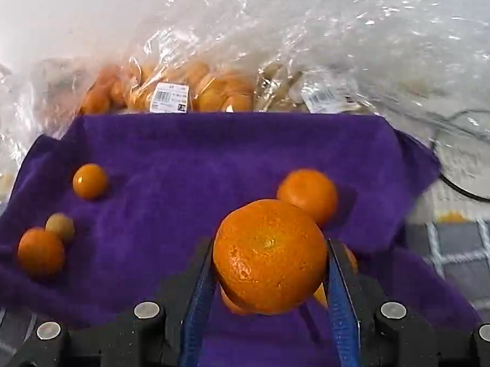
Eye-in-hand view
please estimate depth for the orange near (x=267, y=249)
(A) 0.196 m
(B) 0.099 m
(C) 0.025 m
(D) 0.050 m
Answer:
(B) 0.099 m
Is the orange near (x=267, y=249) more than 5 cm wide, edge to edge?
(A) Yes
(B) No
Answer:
(B) No
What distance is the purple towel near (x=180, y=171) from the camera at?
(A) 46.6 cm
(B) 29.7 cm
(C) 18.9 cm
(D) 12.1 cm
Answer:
(B) 29.7 cm
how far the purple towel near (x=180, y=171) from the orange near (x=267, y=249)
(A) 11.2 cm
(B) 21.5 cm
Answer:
(B) 21.5 cm
